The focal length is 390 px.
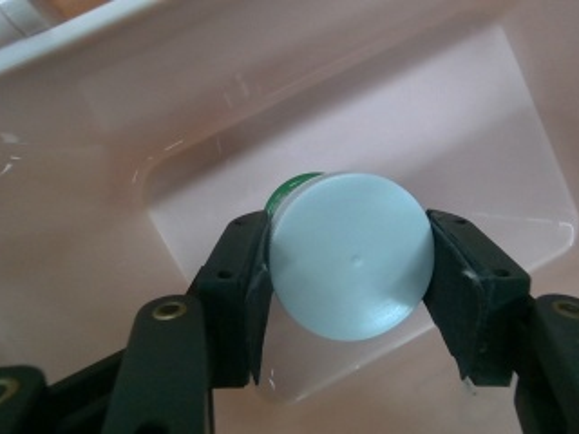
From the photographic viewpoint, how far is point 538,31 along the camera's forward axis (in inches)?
7.23

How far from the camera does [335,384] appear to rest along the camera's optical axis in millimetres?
212

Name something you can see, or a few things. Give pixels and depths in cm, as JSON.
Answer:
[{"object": "small round container", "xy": [351, 259], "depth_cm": 9.3}, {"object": "pink box floor", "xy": [512, 190], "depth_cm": 20.6}]

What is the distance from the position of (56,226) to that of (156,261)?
0.068 metres

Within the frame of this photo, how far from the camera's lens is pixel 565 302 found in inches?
2.65

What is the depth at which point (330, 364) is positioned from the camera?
0.210m

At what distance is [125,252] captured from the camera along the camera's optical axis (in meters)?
0.156

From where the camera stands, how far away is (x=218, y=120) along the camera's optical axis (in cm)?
19.0

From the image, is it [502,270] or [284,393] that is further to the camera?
[284,393]

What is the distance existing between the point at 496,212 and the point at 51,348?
205 millimetres

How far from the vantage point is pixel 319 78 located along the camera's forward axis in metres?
0.192

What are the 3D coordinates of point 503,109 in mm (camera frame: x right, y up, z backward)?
(113, 57, -201)

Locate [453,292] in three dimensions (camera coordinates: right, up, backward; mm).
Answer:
(35, -16, -83)

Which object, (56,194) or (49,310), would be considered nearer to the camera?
(49,310)

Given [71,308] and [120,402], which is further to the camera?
[71,308]

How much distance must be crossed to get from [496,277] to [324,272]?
1.47 inches

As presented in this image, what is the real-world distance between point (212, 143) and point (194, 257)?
57mm

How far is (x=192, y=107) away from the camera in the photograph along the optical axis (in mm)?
171
